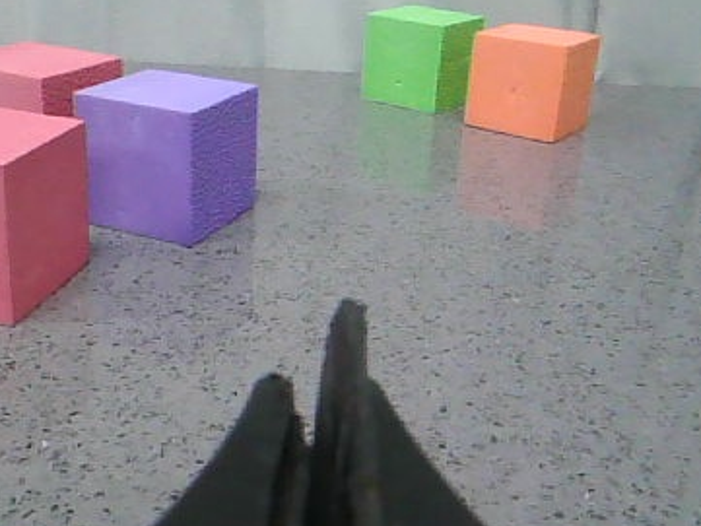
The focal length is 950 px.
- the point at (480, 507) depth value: 0.260 m
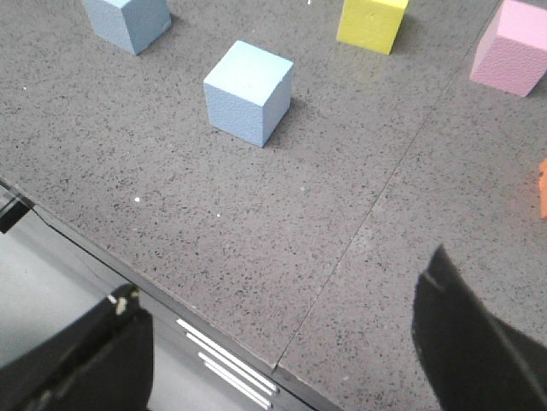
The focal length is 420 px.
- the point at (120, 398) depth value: 0.097 m
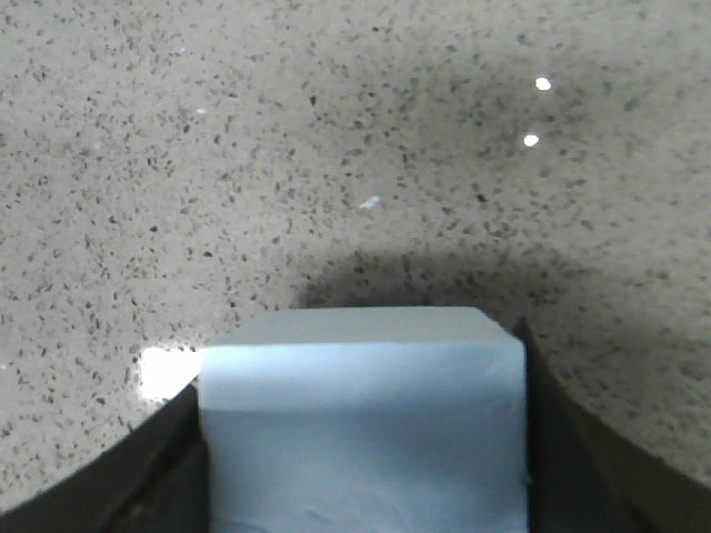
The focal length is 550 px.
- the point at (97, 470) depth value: 0.077 m
